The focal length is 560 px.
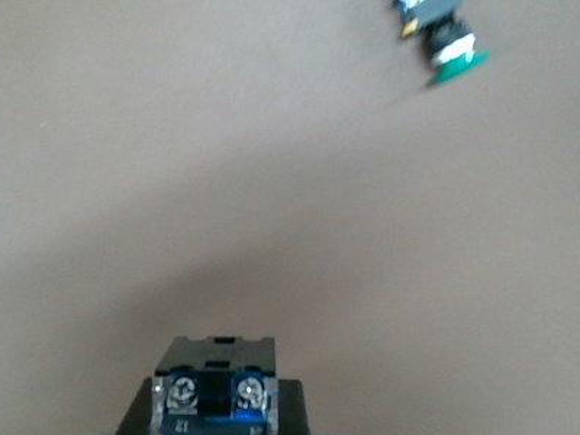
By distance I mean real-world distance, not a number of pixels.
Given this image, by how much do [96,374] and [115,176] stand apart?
15.4 centimetres

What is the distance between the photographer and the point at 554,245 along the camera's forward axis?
1.370 feet

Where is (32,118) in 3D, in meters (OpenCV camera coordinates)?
(-0.180, -0.070, 0.382)

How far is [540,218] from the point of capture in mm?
413

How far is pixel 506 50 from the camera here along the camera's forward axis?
388mm

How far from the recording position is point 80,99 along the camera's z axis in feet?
1.250

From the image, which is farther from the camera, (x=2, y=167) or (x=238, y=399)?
(x=2, y=167)

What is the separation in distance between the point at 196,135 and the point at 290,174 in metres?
0.072

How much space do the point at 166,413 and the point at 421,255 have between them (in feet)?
1.011

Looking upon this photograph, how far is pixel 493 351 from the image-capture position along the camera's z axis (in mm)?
432

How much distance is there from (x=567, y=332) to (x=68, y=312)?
37.4cm

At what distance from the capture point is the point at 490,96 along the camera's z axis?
39.4cm

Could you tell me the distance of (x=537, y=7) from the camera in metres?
0.384

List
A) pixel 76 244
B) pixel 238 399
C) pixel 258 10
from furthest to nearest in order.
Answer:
pixel 76 244
pixel 258 10
pixel 238 399

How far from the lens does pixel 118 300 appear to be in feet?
1.345

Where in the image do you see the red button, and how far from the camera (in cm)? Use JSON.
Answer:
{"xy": [215, 429], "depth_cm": 13.0}

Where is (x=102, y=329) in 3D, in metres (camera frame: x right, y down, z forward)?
(-0.141, 0.084, 0.414)

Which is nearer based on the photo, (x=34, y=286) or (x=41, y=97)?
(x=41, y=97)
